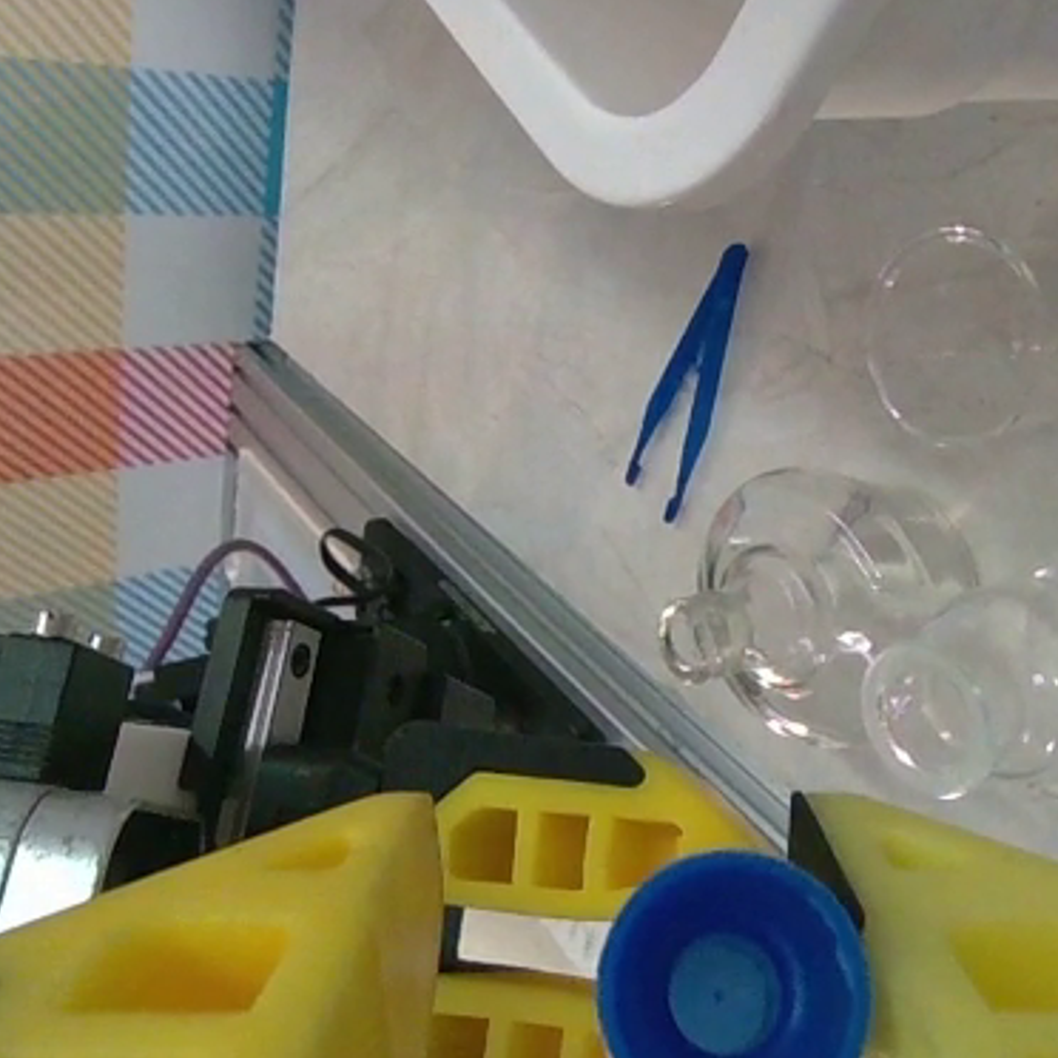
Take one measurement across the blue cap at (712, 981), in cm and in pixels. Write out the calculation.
True span ~ 1.5 cm
Opposite edges: (598, 981), (868, 981)
Apparent span = 868 - 598 = 270 px
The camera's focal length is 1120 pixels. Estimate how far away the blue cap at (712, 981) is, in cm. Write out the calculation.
Distance = focal length * true span / apparent span = 1120 * 1.5 / 270 = 6.2 cm
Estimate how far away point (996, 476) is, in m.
0.313
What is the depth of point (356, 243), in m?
0.600
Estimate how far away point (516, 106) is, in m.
0.181
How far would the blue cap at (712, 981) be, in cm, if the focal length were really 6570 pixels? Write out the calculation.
Distance = focal length * true span / apparent span = 6570 * 1.5 / 270 = 36.5 cm
